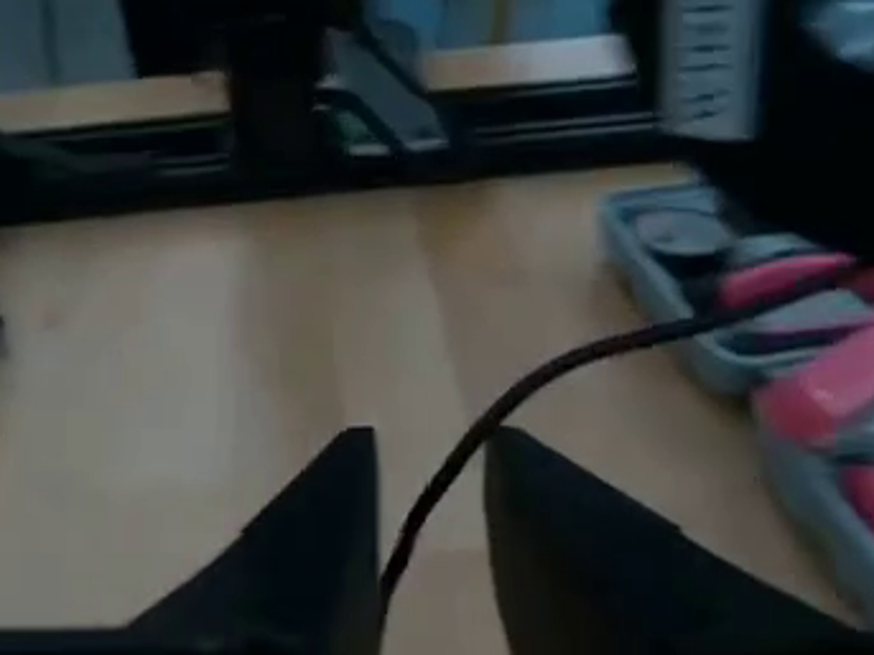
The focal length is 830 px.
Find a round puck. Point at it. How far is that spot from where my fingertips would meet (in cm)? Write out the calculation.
Where the fingertips would meet: pixel (433, 463), depth: about 10.9 cm
Round puck: pixel (684, 233), depth: about 34.8 cm
Forward = object depth - fingertip depth = 34.8 - 10.9 = 23.9 cm
Right of the fingertips: about 12.9 cm
Down from the fingertips: about -5.6 cm
Distance = sqrt(forward^2 + right^2 + down^2) = sqrt(23.9^2 + 12.9^2 + (-5.6)^2) = 27.7 cm
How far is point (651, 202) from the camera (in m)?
0.368
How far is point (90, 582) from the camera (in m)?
0.258
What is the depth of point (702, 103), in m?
0.096
